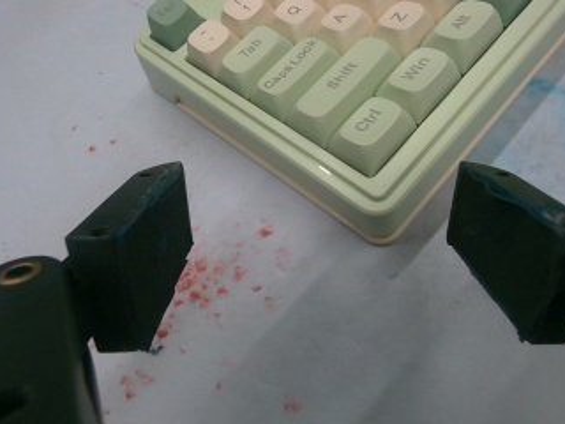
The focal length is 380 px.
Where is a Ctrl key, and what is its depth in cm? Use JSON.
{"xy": [373, 133], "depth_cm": 11.2}
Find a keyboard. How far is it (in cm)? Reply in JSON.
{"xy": [355, 92], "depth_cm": 12.1}
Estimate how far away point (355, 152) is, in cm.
11.4
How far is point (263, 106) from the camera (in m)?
0.134
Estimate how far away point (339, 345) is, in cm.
11.6
